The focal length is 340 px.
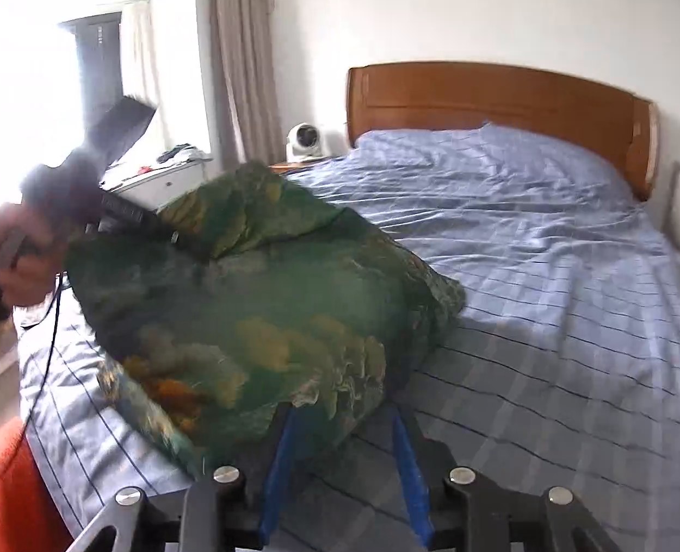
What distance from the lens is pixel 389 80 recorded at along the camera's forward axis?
1754 millimetres

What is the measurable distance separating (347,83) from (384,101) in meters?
0.30

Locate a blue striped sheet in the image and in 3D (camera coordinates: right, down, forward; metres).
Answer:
(566, 327), at (0.299, 0.058, 0.366)

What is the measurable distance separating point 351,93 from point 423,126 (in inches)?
20.92

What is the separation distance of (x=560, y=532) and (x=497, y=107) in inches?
74.46

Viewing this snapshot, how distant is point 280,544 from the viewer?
16.0 centimetres

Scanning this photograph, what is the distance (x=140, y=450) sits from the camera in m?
0.23

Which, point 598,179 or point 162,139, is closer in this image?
point 598,179

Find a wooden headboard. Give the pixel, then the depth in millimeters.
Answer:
(501, 99), 1445 millimeters

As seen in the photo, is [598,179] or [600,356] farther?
[598,179]

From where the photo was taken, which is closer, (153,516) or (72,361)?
(153,516)

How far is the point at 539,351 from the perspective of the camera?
0.31 m

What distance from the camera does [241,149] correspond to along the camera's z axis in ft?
7.58

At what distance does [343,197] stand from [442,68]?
4.145 feet

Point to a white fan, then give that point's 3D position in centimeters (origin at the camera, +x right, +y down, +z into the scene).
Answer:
(303, 143), at (-25.7, -95.0, 224.3)

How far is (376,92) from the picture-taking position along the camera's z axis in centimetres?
182.3

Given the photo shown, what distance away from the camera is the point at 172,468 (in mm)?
216

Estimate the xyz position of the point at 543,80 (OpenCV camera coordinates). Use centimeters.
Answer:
(102.6, -105.9, 127.7)

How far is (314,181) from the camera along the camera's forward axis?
1148mm

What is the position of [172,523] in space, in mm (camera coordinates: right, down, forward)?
(-42, 59, 57)
